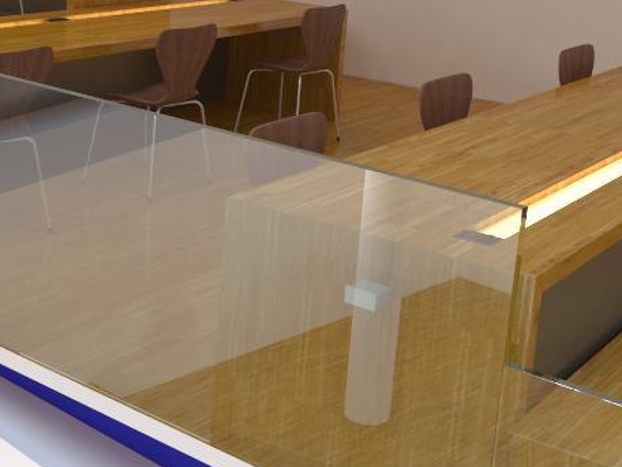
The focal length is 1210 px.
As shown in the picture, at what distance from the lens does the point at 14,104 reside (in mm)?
3153

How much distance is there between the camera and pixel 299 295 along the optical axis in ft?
8.85

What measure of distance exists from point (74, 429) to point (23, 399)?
21 cm

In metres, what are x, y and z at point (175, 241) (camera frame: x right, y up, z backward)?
(-0.33, -0.02, -2.89)

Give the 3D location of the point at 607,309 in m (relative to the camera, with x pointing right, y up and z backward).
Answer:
(0.71, -0.18, -3.00)

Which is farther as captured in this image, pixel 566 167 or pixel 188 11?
pixel 188 11

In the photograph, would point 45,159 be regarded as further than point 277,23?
No

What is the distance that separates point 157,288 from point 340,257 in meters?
0.57

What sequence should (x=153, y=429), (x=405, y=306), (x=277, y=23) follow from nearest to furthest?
1. (x=405, y=306)
2. (x=153, y=429)
3. (x=277, y=23)

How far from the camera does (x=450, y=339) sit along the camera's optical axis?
2.48 metres

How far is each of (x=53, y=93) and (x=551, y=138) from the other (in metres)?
1.53

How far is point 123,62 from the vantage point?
19.8ft

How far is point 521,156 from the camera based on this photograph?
11.3ft

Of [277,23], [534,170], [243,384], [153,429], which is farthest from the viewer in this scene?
[277,23]

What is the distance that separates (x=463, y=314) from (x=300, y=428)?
1.74ft

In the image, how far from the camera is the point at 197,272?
287 centimetres

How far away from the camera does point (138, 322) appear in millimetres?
3025

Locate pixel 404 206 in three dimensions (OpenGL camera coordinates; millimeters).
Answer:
(188, 55, -2484)

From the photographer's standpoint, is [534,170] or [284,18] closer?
[534,170]

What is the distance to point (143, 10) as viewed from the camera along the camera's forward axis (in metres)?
5.90

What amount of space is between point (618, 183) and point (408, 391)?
1.01 meters

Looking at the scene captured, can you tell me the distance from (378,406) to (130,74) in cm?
381

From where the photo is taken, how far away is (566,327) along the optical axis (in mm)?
2758
